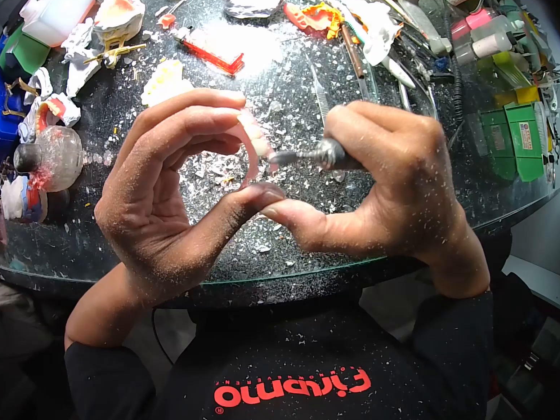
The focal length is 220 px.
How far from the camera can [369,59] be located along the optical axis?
183mm

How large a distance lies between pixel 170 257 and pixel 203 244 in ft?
0.064

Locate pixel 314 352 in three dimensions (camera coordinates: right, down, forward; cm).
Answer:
(4.0, 15.6, 20.4)

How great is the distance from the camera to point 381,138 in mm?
90

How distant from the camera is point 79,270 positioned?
0.192 meters

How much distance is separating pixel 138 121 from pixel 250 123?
54mm

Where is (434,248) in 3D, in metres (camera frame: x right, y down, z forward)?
(0.101, 0.025, 0.117)

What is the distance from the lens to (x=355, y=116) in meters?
0.101

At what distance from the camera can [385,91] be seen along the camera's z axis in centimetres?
20.9

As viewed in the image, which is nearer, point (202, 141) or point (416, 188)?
point (416, 188)

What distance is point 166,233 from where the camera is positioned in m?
0.103

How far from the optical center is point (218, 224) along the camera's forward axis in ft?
0.353

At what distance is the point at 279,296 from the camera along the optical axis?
9.01 inches

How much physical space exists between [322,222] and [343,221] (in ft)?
0.044

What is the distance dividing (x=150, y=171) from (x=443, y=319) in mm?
308

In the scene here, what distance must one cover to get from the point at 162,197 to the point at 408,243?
5.85 inches

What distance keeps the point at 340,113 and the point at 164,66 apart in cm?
17.2

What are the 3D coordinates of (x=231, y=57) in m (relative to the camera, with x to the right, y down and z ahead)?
(-0.046, -0.154, 0.180)

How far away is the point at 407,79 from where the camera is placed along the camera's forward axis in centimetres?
18.8
